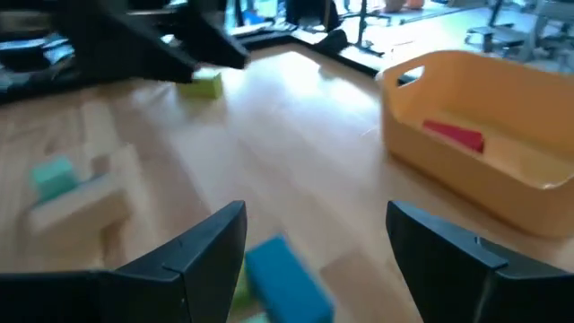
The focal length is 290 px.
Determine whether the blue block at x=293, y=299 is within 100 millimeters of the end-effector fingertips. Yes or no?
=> yes
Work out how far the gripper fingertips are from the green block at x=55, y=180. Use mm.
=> 261 millimeters in a straight line.
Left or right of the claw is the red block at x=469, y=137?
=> Right, as far as I can tell.
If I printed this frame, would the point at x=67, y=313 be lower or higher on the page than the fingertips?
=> The point at x=67, y=313 is lower in the frame.
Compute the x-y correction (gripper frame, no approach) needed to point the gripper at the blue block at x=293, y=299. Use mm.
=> Go 10 millimeters left and 75 millimeters down.
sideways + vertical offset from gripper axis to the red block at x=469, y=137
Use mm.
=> It's 172 millimeters right and 27 millimeters down in the gripper's frame.
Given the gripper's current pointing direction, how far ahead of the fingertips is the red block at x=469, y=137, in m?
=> Still 0.197 meters.
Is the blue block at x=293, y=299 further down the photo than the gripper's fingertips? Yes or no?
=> Yes.
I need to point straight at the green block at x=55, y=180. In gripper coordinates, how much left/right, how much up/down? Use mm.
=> It's 218 millimeters left and 48 millimeters down.
